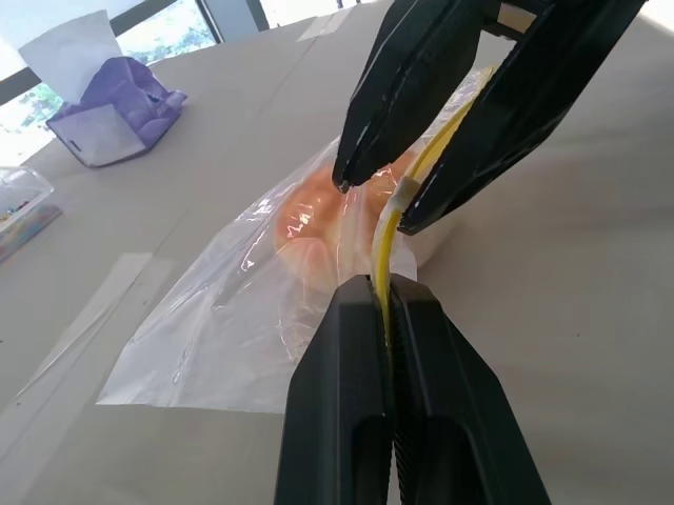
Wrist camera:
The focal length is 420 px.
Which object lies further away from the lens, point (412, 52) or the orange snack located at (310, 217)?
The orange snack located at (310, 217)

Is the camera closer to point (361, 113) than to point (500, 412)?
No

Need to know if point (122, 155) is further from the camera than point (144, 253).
Yes

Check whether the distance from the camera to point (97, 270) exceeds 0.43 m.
No

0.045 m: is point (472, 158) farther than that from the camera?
Yes

